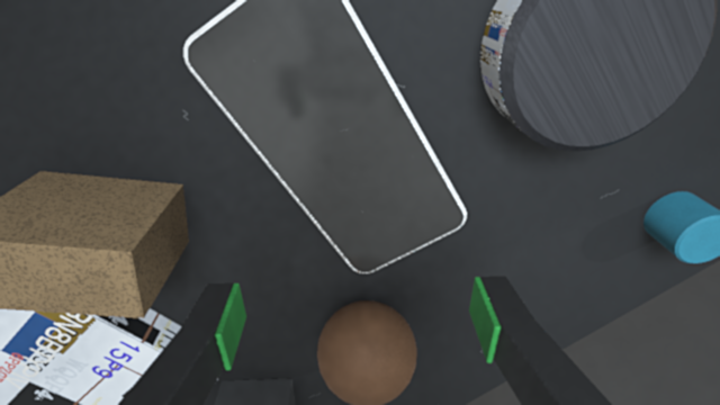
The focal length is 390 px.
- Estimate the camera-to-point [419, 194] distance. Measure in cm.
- 21.5 centimeters
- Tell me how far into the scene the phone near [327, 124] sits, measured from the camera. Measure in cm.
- 19.4 centimeters
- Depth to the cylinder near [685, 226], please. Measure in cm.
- 21.1 centimeters
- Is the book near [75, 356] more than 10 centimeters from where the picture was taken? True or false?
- true
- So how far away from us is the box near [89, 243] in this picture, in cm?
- 16.4 centimeters
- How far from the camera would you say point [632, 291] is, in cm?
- 26.9 centimeters
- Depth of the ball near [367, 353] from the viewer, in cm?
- 21.5 centimeters
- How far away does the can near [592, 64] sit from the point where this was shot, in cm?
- 15.8 centimeters
